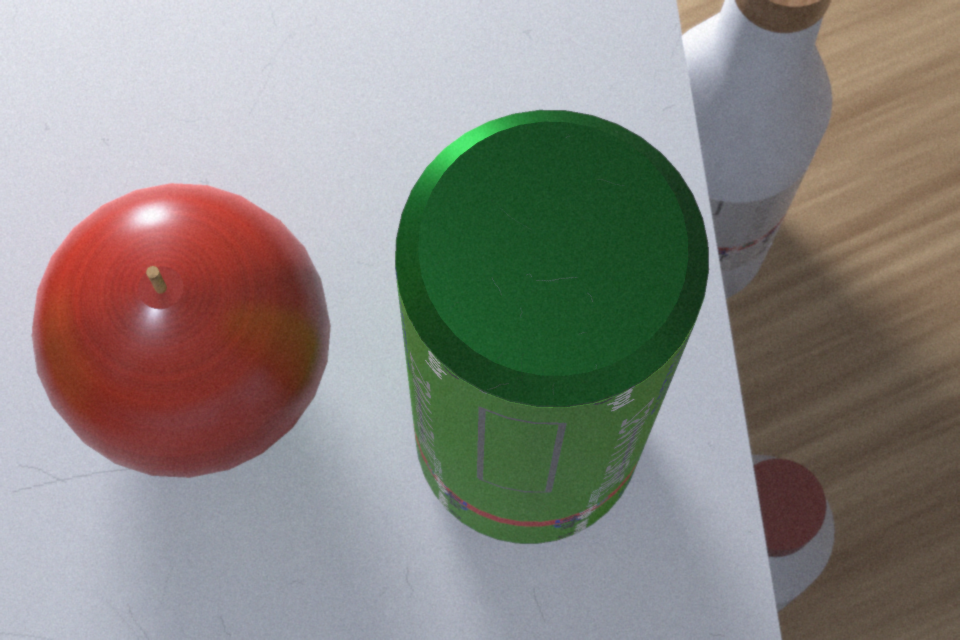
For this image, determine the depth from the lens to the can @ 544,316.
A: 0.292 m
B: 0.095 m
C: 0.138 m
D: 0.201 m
A
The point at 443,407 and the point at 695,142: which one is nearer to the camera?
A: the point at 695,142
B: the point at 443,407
B
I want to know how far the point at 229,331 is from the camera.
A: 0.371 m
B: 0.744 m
A
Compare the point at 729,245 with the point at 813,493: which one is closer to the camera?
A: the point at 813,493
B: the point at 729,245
A
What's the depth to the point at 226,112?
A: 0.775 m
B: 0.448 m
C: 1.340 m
B
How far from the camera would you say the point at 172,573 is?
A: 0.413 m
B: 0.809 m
A
